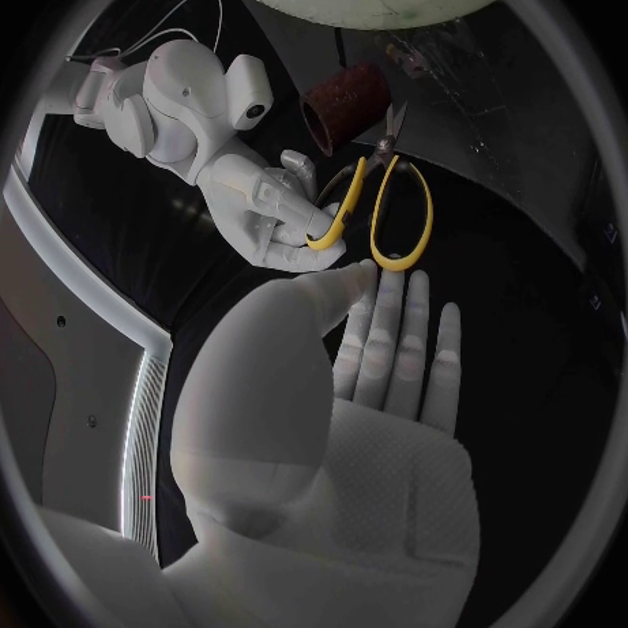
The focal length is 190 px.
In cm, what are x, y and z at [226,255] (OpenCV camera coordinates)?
(-59.6, -32.1, 115.1)

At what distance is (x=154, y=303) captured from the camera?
3.861ft

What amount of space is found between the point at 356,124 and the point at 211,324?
41.20 inches

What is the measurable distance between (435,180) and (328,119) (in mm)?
152

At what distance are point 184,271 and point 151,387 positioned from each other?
2.420 feet

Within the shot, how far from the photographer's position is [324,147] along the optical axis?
23.6 centimetres

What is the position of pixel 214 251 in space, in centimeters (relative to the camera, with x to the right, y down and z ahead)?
(-67.1, -33.9, 110.8)

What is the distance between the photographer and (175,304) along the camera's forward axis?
124.3 centimetres

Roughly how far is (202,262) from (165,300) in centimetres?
46.9

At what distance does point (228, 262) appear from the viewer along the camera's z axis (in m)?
1.178

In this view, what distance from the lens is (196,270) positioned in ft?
3.745

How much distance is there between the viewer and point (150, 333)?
1.166 meters

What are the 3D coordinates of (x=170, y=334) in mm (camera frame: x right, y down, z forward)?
(-1289, 152, 1360)

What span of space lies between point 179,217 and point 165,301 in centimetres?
61.7

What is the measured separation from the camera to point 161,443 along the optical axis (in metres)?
0.813

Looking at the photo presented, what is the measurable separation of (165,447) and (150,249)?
1037 mm

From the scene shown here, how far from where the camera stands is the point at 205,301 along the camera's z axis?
3.852ft

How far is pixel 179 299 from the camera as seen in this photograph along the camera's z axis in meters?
1.225
